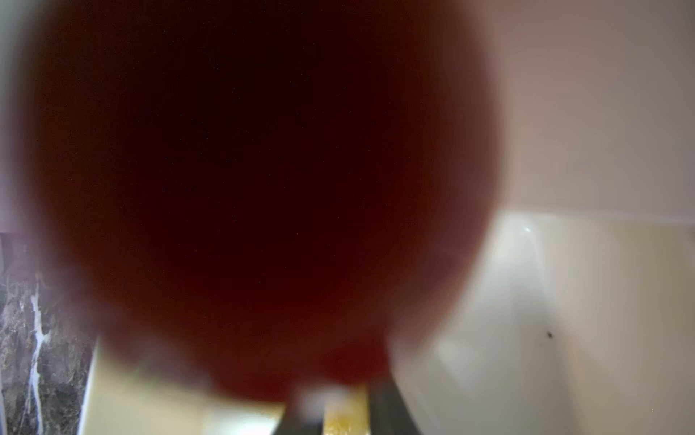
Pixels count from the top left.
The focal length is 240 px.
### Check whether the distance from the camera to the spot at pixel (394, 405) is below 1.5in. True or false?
false

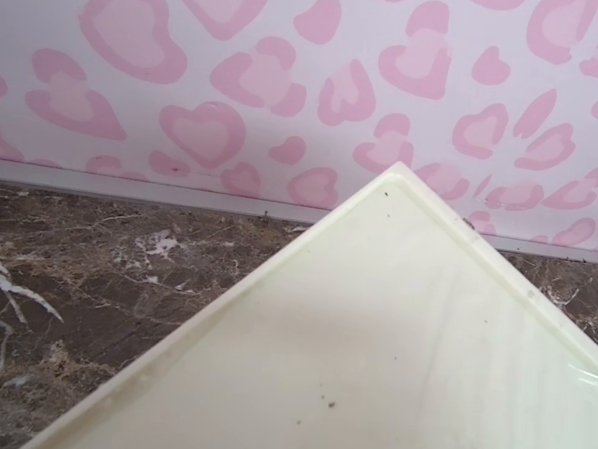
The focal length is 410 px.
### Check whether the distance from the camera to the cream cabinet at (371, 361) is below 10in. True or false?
true

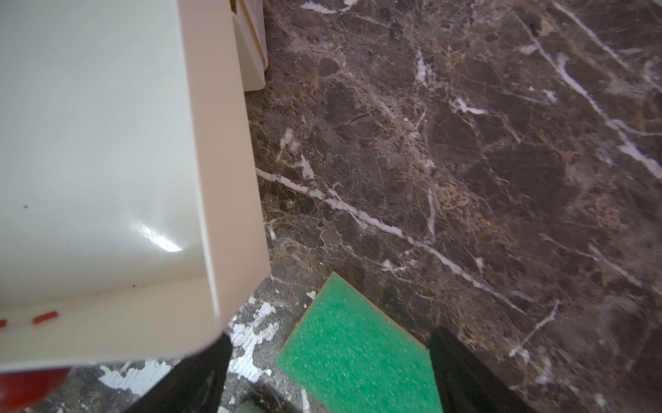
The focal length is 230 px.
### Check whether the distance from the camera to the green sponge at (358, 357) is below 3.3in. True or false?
false

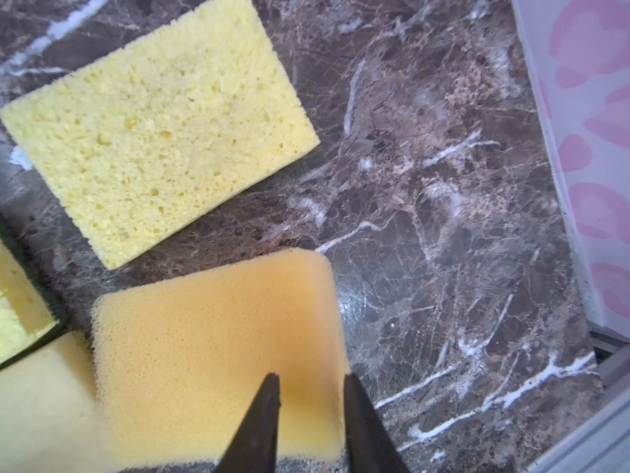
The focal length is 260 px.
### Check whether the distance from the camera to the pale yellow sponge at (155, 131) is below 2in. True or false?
false

